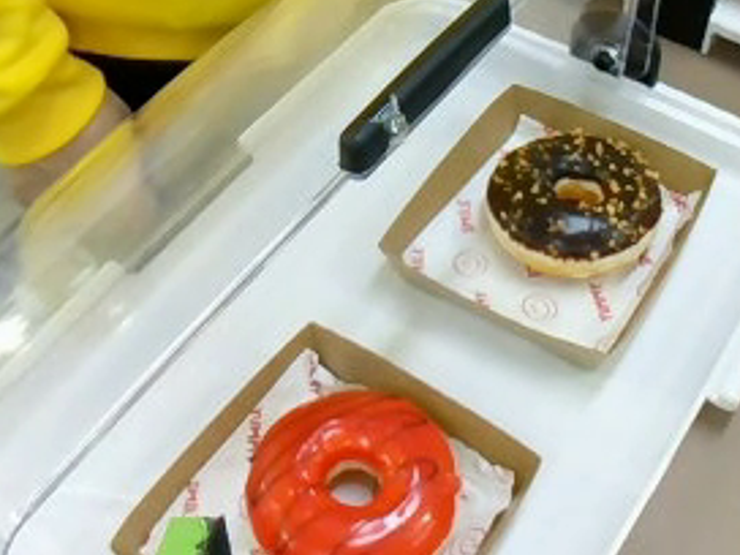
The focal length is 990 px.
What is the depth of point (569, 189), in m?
0.520
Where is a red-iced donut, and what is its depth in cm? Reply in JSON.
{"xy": [338, 545], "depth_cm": 38.4}
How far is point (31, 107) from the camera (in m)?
0.566
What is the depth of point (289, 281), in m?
0.512
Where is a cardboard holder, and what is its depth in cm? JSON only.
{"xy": [684, 172], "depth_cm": 53.9}
